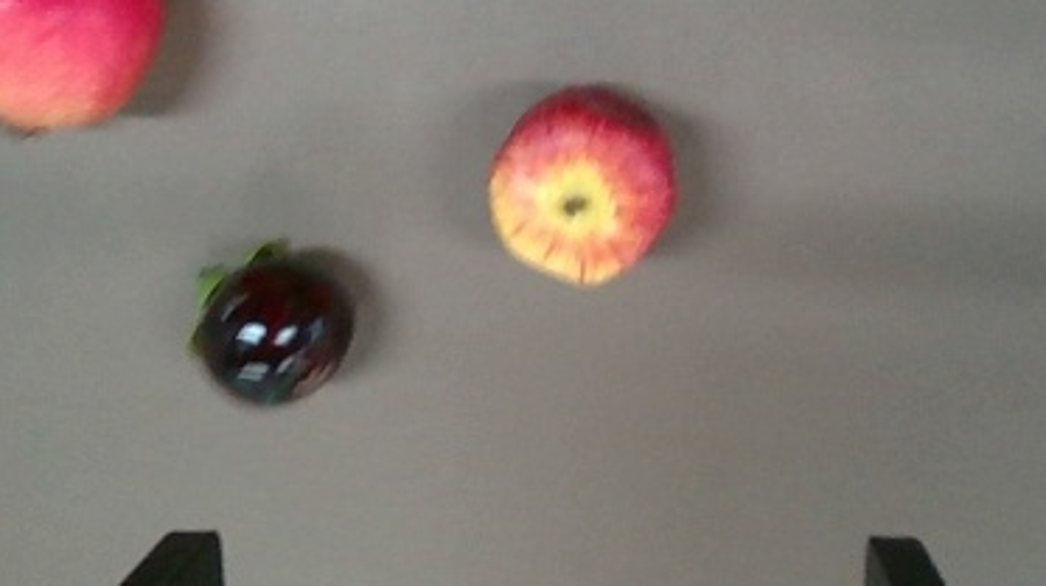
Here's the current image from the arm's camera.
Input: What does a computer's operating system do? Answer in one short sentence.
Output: It manages the computer's hardware and lets other programs run.
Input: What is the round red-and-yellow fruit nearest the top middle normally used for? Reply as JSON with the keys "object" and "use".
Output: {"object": "apple", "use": "eating"}
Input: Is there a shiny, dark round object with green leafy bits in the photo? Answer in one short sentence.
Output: Yes, there is a shiny dark round object with green leafy bits.
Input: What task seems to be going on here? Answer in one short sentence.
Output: A gripper seems to be positioned over a surface to pick up one of the fruit-like items.
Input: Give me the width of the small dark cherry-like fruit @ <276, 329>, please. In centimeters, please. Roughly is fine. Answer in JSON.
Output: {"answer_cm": 6}
